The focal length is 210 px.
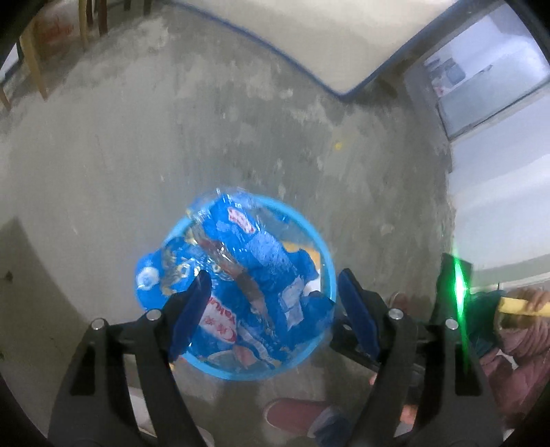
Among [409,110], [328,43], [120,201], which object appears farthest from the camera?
[409,110]

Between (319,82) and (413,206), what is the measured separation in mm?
688

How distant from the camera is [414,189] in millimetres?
844

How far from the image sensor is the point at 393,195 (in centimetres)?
75.0

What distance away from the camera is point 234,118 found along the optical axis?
1.810ft

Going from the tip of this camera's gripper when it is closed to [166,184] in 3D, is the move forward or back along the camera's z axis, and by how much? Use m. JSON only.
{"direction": "forward", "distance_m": 0.306}

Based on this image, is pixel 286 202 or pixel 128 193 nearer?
pixel 128 193

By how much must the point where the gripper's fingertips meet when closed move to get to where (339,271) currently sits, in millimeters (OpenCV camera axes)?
(174, 107, 423)

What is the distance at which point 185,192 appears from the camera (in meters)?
0.451

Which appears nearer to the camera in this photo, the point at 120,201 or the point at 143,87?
the point at 120,201

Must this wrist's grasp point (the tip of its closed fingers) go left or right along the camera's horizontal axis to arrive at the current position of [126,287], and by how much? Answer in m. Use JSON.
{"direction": "left", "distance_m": 0.316}

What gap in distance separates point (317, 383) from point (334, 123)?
33.98 inches

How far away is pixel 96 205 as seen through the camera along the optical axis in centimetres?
35.6

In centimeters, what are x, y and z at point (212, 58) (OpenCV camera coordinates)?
(-23.5, -59.5, 58.5)

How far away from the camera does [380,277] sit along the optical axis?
61.6 cm

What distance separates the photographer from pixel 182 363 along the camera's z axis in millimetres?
348

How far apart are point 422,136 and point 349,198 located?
40.42 inches

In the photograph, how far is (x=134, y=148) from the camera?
422 millimetres

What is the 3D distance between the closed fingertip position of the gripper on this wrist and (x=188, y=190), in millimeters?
395

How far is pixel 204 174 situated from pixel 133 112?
29.9cm

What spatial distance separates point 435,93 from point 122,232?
12.385ft

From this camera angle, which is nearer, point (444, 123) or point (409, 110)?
point (409, 110)

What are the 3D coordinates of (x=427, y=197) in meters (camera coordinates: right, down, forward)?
(0.790, -0.114, 0.893)

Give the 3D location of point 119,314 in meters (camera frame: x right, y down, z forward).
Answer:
(-0.333, 0.202, 0.325)

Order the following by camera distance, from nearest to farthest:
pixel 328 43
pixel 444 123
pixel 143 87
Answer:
pixel 143 87, pixel 328 43, pixel 444 123

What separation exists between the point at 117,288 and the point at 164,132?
1.298 feet

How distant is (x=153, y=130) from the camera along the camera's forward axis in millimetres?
450
